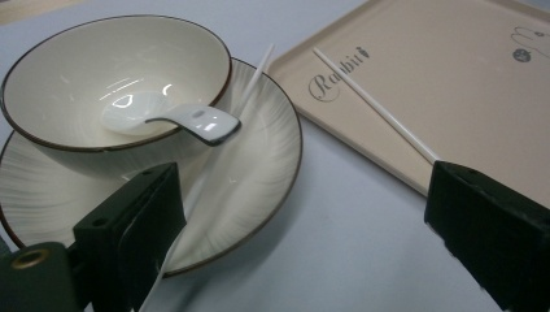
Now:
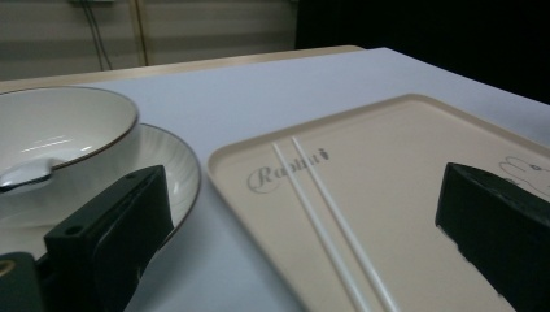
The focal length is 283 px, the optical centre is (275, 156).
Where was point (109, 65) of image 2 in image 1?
out of view
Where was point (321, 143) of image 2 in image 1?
[356, 41]
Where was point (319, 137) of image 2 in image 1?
[351, 34]
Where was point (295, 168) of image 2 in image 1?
[344, 71]
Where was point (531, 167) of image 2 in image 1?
[536, 34]
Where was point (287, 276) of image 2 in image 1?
[389, 166]
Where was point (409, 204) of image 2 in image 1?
[451, 88]
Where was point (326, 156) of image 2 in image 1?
[366, 54]
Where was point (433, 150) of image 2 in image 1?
[454, 31]
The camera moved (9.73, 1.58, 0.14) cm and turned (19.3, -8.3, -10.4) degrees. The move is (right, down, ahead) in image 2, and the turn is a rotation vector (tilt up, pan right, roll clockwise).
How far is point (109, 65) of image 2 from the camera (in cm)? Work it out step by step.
Same point in image 1: out of view, so can't triangulate
Depth by eye ≈ 132.8 cm
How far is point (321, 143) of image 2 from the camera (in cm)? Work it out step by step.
Same point in image 1: (356, 41)
Lens distortion: small
Without the rotation = (356, 41) rotated by (-19.3, 8.3, 10.4) degrees = (407, 158)
Parallax in x = 407 - 321 = 86 px
Pixels from centre = 407 - 275 = 132 px
Depth = (focal length × move right - pixels from centre × move ahead) / parallax = (283 × 9.73 - 132 × 0.14) / 86 = (2753.59 - 18.48) / 86 = 2735.11 / 86 = 31.8 cm
